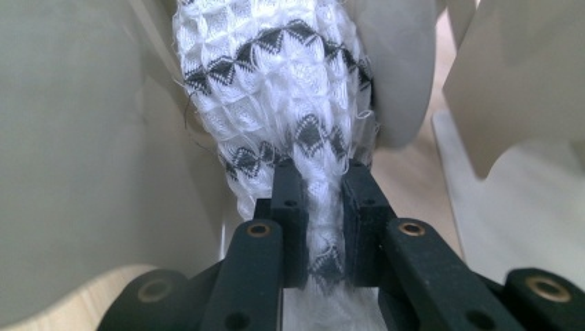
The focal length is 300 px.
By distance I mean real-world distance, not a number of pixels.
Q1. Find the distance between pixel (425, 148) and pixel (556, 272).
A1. 100 mm

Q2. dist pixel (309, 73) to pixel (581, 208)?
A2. 198 mm

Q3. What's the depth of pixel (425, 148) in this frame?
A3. 214 mm

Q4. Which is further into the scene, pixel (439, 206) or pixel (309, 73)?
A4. pixel (439, 206)

